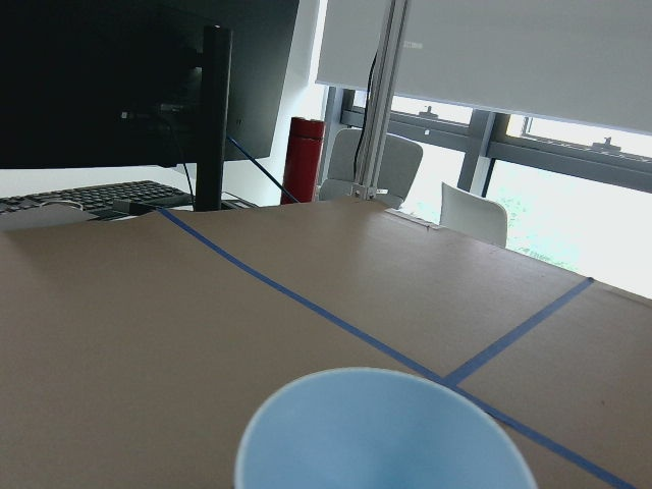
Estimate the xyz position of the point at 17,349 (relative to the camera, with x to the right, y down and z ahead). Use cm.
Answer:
(-19.1, 6.6, 28.9)

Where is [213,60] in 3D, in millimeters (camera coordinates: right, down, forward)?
(-154, -249, 641)

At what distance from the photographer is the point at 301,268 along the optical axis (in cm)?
49.1

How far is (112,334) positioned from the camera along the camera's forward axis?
32.3 cm

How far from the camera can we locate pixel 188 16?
668 mm

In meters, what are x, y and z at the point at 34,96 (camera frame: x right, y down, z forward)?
(-0.338, -0.169, 0.541)

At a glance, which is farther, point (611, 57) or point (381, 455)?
point (611, 57)

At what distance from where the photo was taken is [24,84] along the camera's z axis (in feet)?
1.738

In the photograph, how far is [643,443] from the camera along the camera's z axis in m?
0.303

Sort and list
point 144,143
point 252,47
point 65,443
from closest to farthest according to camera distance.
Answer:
point 65,443 < point 144,143 < point 252,47

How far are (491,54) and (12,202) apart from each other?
1625 millimetres

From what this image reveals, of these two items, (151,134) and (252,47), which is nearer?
(151,134)

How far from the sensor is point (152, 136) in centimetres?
68.8

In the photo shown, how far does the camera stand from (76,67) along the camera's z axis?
56.8 centimetres

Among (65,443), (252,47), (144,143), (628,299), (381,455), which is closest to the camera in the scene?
(381,455)

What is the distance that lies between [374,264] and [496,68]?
58.92 inches

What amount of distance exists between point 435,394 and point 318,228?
449 mm

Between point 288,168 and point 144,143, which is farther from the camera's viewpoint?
point 288,168

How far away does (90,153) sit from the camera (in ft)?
2.037

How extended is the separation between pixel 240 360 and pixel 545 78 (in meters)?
1.713

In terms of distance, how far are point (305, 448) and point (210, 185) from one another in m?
0.557

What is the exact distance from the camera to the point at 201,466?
229 mm

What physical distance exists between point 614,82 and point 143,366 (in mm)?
1761
